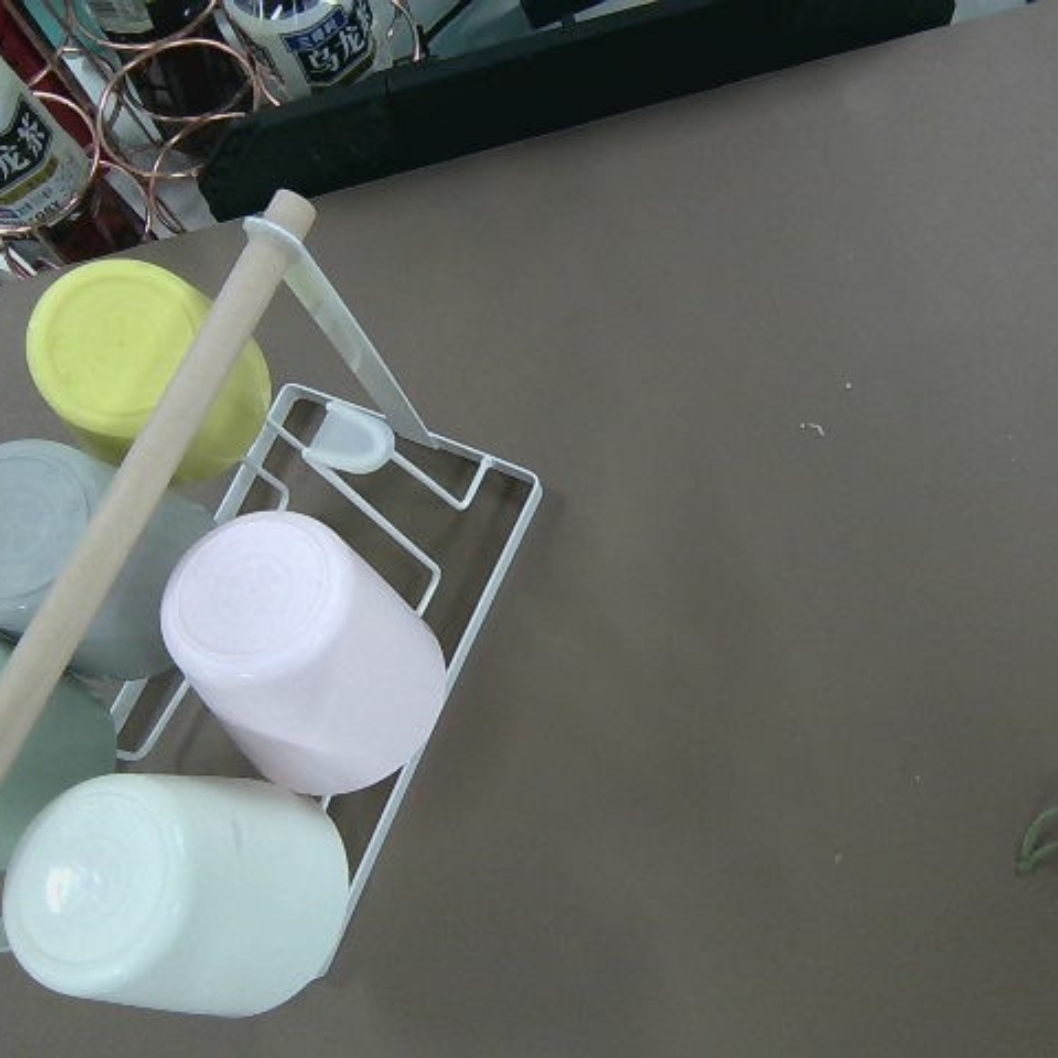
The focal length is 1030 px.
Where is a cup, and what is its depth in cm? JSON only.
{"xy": [300, 649], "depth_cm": 28.5}
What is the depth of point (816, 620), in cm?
43.8
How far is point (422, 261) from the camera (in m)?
0.503
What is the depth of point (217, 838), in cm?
28.4
